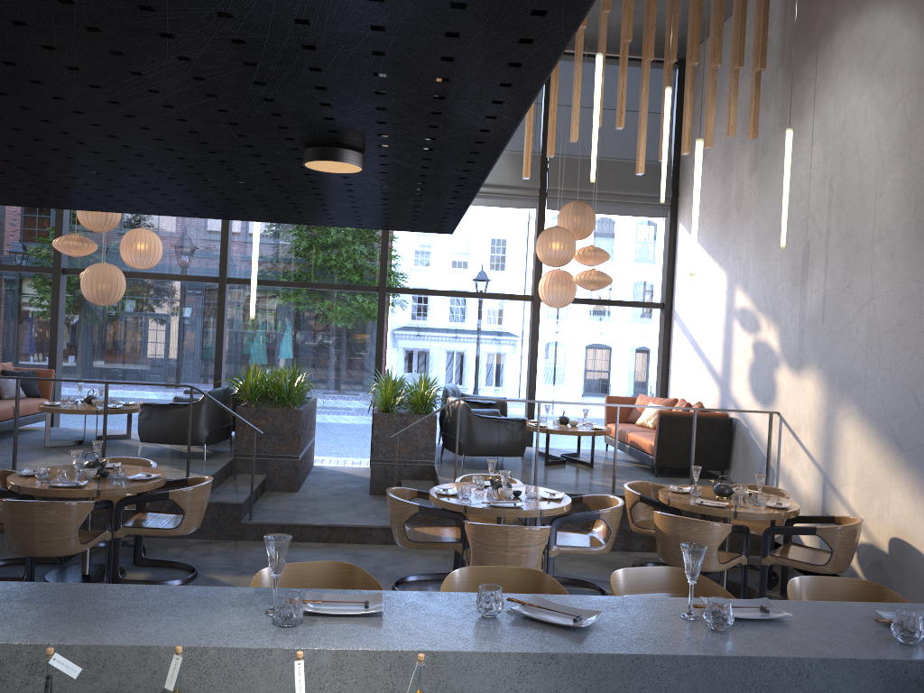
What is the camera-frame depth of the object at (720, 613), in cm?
244.7
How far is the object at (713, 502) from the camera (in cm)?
620.4
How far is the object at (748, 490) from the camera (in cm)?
684.6
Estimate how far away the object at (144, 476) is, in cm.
606.4
